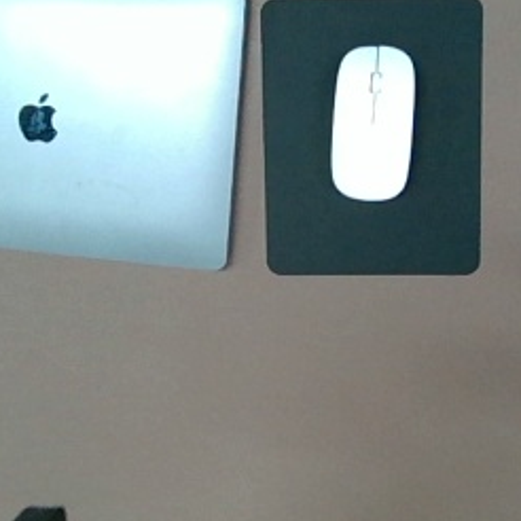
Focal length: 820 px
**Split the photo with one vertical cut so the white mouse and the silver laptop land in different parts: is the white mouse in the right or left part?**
Right

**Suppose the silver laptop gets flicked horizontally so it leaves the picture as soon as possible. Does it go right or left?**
Left

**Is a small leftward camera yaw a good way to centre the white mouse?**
No

